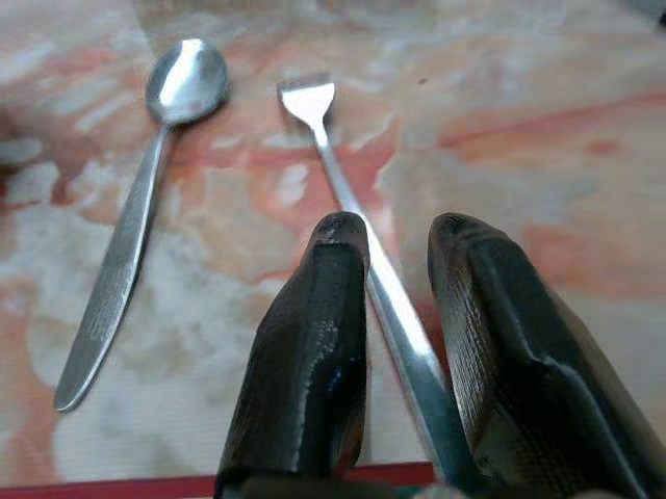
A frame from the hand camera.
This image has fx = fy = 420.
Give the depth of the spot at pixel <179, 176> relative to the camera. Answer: It's 16.4cm away.
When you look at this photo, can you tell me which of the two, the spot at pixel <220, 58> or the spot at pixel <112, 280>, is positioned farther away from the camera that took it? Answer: The spot at pixel <220, 58>, I'd say.
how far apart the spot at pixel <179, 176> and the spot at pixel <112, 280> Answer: roughly 5.4cm
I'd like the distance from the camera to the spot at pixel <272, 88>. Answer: I'd estimate 20.7cm.
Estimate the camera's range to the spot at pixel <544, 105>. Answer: Its depth is about 17.4cm.
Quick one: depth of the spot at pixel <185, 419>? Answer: Approximately 9.6cm.
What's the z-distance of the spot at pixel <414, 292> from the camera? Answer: Estimated at 11.3cm.
